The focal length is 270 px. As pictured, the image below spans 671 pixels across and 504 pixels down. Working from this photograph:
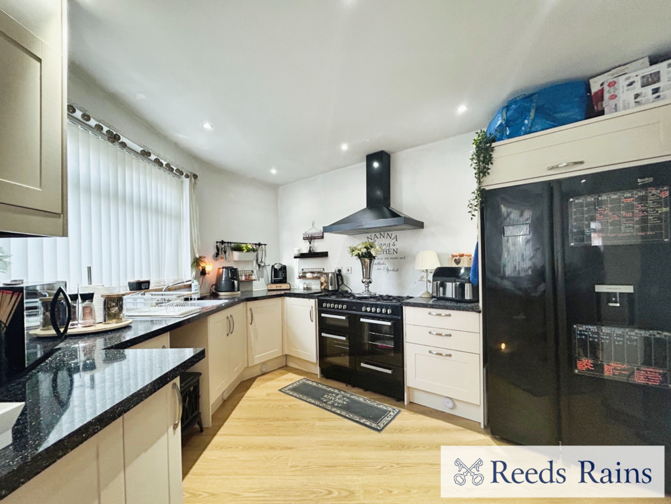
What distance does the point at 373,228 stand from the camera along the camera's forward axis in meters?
2.79

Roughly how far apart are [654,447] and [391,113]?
2673 millimetres

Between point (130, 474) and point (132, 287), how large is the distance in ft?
5.16

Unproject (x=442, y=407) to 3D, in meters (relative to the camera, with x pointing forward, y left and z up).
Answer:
(2.25, -0.90, -1.31)

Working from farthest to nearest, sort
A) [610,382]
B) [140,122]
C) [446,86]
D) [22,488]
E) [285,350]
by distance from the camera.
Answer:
[285,350] > [140,122] > [446,86] > [610,382] > [22,488]

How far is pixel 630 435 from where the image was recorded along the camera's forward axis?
1.49 metres

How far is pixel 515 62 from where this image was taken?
65.5 inches

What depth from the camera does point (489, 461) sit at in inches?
66.7

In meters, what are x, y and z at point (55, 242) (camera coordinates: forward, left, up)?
(1.64, 1.71, 0.06)

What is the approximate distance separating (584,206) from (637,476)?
1533 mm

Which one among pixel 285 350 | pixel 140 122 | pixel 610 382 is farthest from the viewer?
pixel 285 350

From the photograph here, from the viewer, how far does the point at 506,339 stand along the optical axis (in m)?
1.85

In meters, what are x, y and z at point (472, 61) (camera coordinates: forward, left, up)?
(1.66, -0.85, 1.18)

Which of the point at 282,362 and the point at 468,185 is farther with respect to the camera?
the point at 282,362

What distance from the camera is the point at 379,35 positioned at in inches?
58.0

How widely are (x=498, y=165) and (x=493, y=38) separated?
758 mm

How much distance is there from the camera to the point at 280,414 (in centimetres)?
221

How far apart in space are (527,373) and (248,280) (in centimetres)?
299

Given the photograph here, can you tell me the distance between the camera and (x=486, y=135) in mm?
1964

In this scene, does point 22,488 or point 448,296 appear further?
point 448,296

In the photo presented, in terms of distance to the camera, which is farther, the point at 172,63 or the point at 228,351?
the point at 228,351

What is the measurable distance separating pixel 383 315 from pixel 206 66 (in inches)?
90.4

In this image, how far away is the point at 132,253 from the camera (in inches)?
89.1
